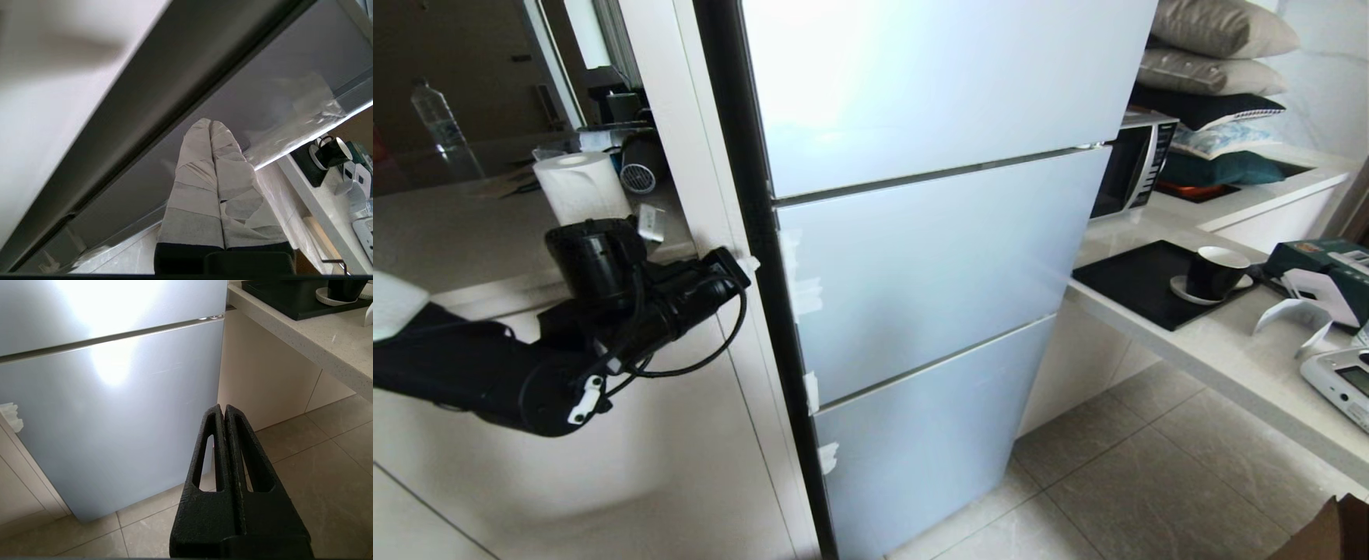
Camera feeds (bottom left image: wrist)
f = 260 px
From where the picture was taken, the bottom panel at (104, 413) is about 78.0 cm away.
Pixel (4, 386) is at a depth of 62.0 cm.
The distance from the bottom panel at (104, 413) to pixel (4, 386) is 24.6 cm.
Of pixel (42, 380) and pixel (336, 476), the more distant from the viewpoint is pixel (336, 476).
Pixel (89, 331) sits 61.8 cm from the camera.
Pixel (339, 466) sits 131.0 cm from the camera.
